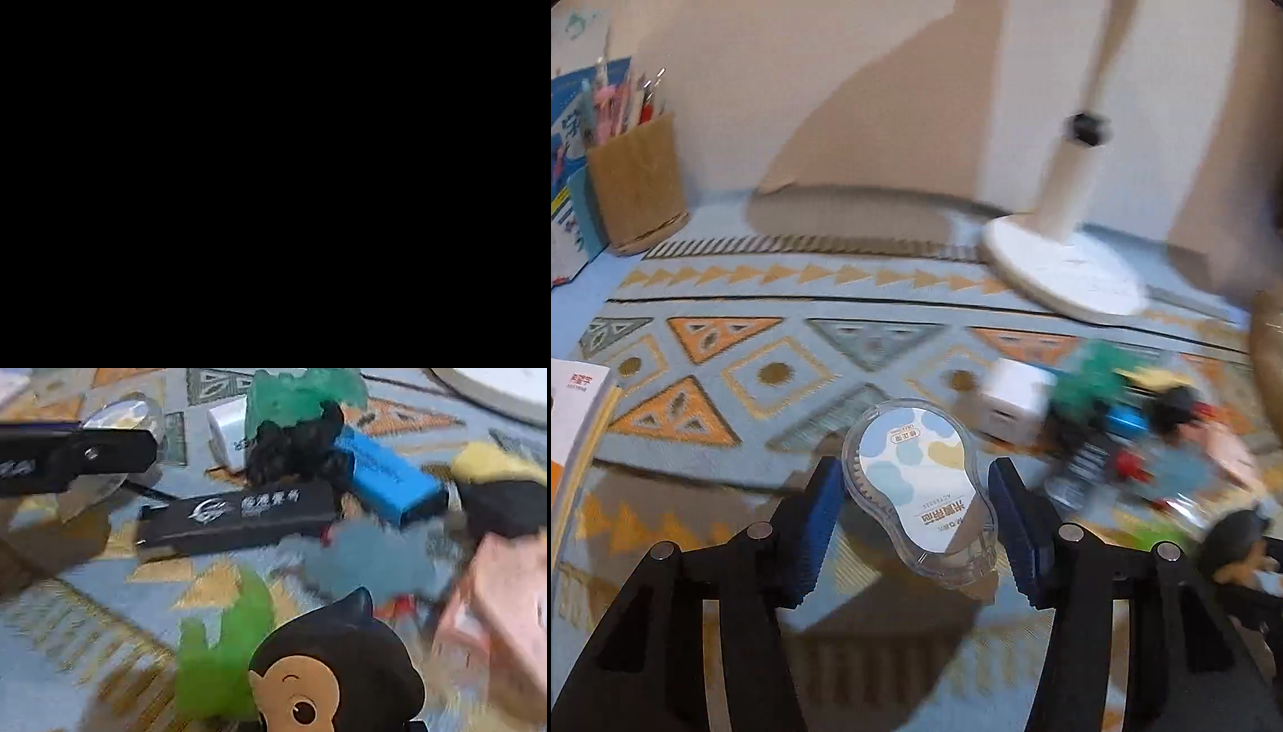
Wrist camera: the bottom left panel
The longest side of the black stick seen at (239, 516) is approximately 0.080 meters.
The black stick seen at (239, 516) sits 0.185 meters from the camera.
